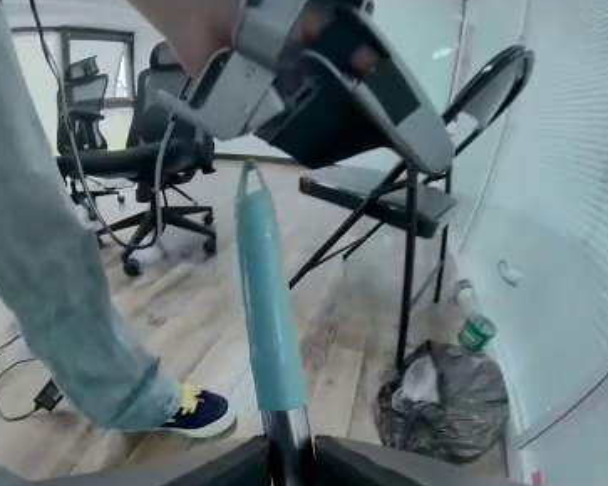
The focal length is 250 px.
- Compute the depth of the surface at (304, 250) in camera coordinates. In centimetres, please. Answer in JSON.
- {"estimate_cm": 123}
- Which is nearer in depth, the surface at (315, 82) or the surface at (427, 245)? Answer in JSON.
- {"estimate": "surface at (315, 82)"}
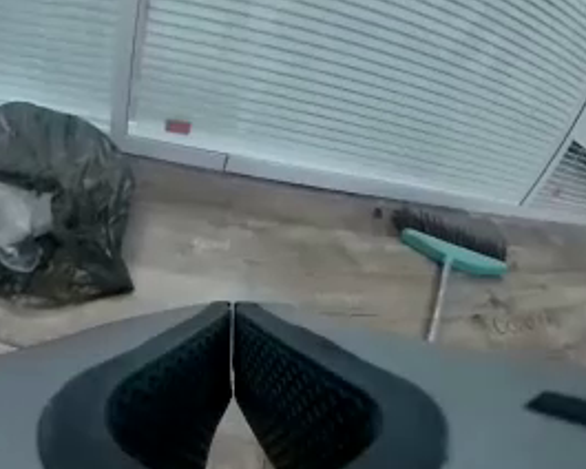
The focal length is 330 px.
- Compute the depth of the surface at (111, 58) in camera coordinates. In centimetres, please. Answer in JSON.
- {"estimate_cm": 48}
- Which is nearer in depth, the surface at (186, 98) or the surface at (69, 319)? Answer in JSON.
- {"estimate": "surface at (69, 319)"}
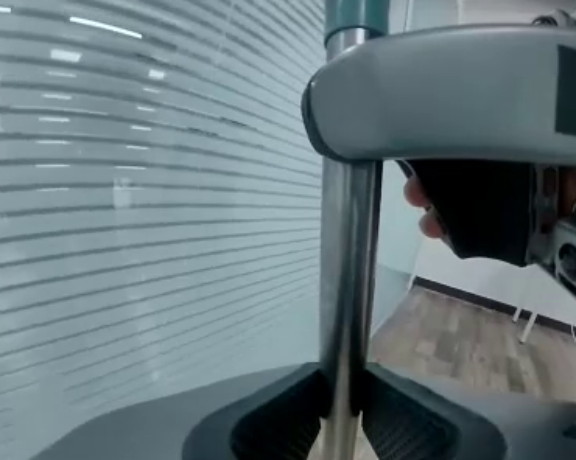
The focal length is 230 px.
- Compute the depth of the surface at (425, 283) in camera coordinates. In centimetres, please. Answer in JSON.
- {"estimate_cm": 174}
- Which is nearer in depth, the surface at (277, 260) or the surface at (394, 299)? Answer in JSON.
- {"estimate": "surface at (277, 260)"}
